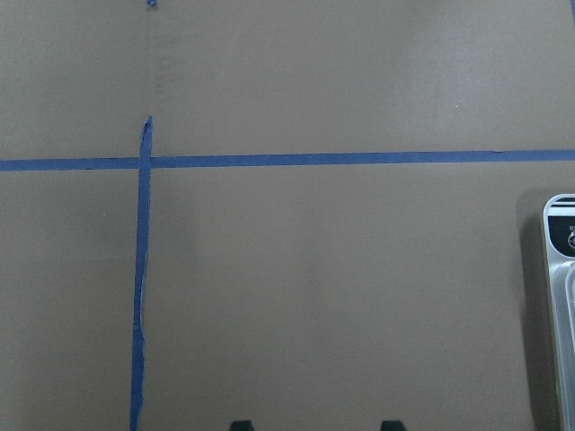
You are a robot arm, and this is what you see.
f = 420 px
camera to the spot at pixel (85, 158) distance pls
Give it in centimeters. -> The spot at pixel (85, 158) sits about 36.0cm away.
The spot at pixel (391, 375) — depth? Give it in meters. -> Around 0.332m.
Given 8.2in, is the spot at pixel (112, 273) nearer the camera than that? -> Nope
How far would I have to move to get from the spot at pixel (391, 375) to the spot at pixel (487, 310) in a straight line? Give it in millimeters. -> Around 96mm, point to point.
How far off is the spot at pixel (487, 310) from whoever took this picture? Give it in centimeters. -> Maybe 34.2cm.
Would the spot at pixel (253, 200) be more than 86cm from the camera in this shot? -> Nope
